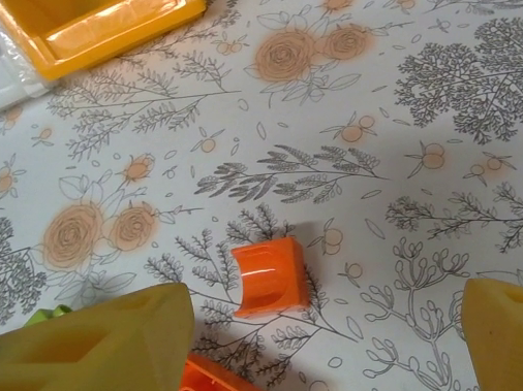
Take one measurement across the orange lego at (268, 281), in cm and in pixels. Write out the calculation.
Real span ≈ 3.2 cm
Edge pixels: (263, 243), (273, 312)
Span in the image = √((273 - 263)² + (312 - 243)²) = 70 px
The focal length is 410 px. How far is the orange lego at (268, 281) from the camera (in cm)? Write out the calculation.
Depth = focal length × real span / span in the image = 410 × 3.2 / 70 = 18.7 cm
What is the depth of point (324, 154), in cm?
23.0
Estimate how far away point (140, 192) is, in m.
0.25
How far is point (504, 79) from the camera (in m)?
0.23
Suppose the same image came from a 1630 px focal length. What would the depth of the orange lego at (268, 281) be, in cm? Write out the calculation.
Depth = focal length × real span / span in the image = 1630 × 3.2 / 70 = 74.5 cm
